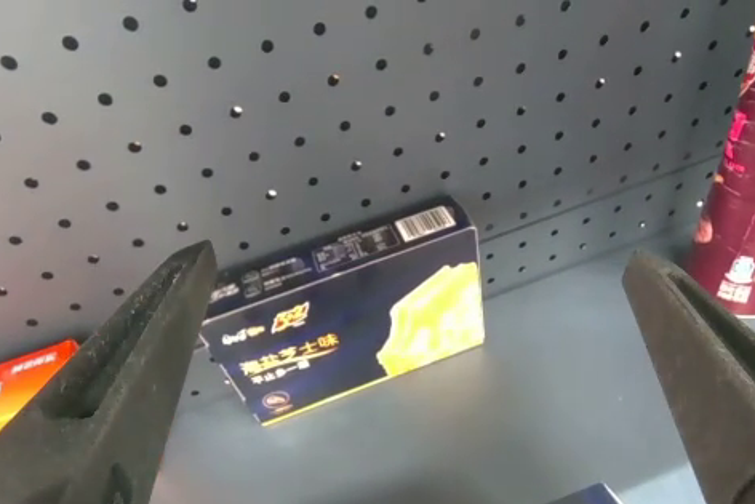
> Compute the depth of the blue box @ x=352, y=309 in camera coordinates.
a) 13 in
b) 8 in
a
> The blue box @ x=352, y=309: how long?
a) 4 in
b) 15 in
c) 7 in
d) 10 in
c
